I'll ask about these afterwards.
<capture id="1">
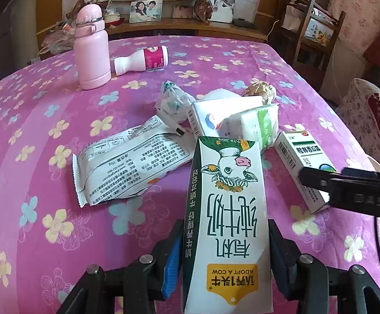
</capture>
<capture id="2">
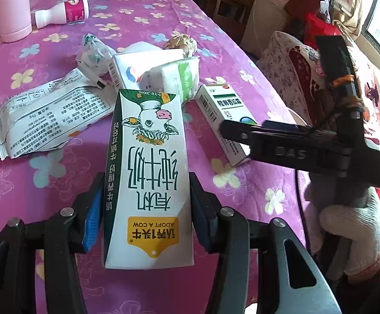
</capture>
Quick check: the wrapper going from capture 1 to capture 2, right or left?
left
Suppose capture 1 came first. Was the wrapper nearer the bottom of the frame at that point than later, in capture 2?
yes
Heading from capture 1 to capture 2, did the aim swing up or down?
down
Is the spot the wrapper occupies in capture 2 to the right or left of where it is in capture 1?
left
